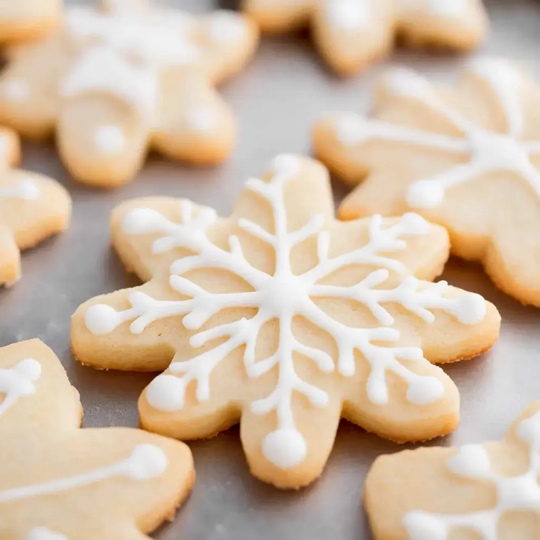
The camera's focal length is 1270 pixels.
the icing dot at (x=470, y=462) depth estimate ... 0.226 m
the icing dot at (x=470, y=462) / the point at (x=28, y=80) distance ... 0.135 m
distant one of the point at (x=190, y=399), the point at (x=8, y=84) ... The point at (x=8, y=84)
